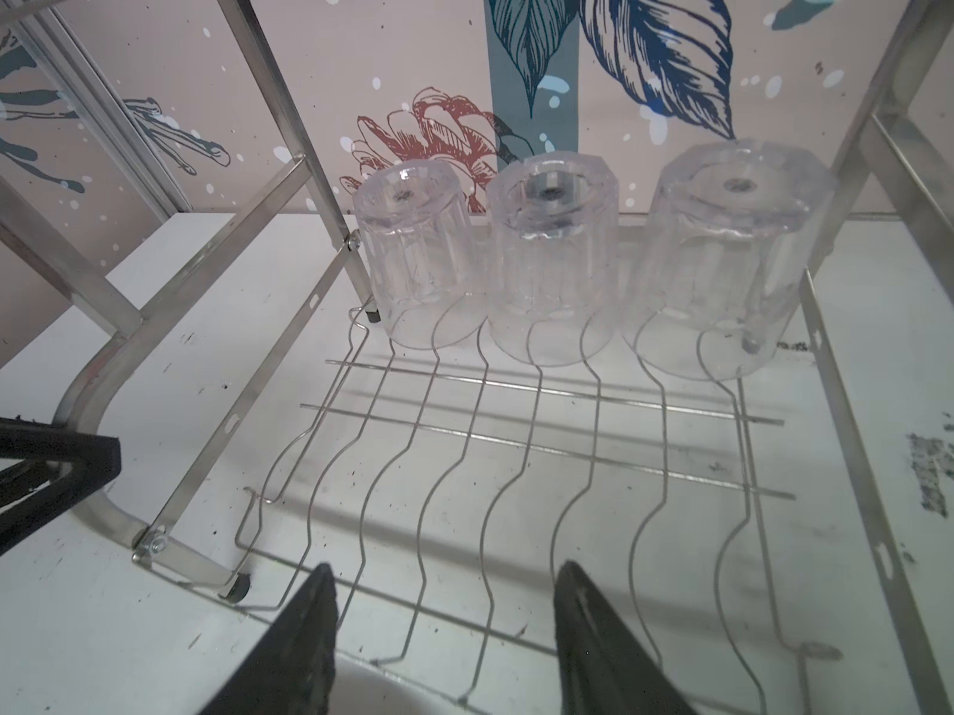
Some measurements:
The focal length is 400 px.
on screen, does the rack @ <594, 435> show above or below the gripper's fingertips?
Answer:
The rack @ <594, 435> appears above the gripper's fingertips in the picture.
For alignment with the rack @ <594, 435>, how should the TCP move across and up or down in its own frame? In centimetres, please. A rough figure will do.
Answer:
Shift 10 centimetres to the right and 8 centimetres down.
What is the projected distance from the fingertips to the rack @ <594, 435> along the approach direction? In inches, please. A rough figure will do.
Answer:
I'd say 6 inches.
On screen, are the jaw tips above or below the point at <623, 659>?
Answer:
The jaw tips appear above the point at <623, 659> in the 2D image.
